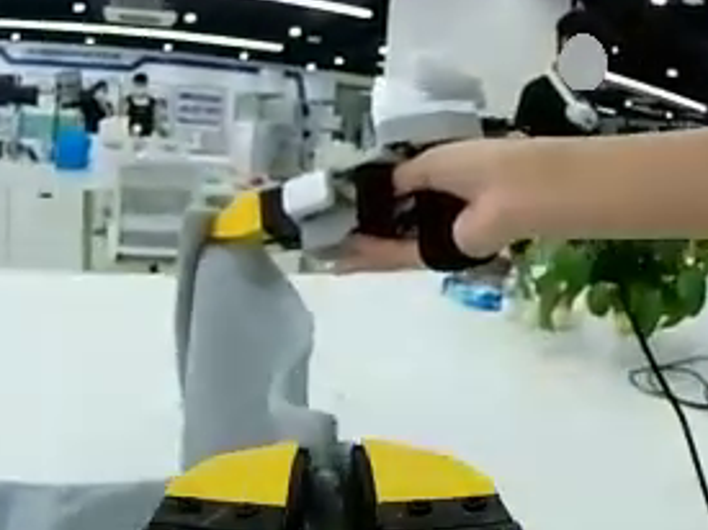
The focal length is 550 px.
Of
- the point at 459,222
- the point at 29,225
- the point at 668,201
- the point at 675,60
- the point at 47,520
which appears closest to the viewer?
the point at 668,201

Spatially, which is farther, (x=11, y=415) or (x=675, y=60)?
(x=675, y=60)

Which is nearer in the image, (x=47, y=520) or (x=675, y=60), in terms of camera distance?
(x=47, y=520)

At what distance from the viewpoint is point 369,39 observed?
526.2cm

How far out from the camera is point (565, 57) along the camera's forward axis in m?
1.789

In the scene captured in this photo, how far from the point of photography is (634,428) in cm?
63.6

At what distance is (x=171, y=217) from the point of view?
2.782 m

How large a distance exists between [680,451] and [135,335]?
78.9 cm

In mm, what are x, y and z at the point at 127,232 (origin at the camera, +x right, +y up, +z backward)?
(-1173, 145, -2663)

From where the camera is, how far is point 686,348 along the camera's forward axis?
3.095 ft

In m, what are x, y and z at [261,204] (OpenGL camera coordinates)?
(-0.057, 0.037, -0.334)

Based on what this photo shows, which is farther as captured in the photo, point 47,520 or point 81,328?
point 81,328

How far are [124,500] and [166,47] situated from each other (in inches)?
219.05

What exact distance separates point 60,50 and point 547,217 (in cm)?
629.7

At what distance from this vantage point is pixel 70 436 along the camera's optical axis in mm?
503

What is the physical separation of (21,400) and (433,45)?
373.1 centimetres

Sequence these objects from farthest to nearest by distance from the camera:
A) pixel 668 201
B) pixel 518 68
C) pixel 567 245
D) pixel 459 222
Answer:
pixel 518 68 > pixel 567 245 > pixel 459 222 > pixel 668 201

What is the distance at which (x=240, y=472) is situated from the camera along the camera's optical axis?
99mm

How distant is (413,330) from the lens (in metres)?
0.989

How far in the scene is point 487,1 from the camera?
3.427m

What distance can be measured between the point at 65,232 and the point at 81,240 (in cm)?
9.1

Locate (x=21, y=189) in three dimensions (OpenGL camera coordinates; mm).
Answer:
(-1684, 338, -2386)

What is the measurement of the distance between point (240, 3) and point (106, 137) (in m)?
2.739
